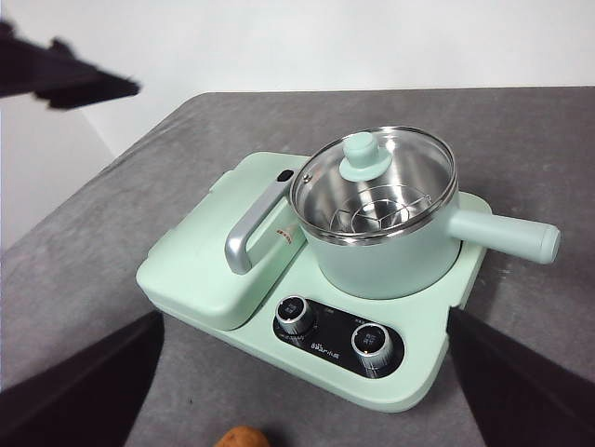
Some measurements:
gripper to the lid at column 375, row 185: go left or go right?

The lid at column 375, row 185? right.

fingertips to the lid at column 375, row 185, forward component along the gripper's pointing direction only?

Approx. 28.0 centimeters.

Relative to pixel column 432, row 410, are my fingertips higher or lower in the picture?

The fingertips are higher in the picture.

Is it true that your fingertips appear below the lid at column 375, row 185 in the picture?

Yes.

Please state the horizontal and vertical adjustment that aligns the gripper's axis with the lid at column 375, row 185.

Shift 6.7 centimeters right and 4.0 centimeters down.

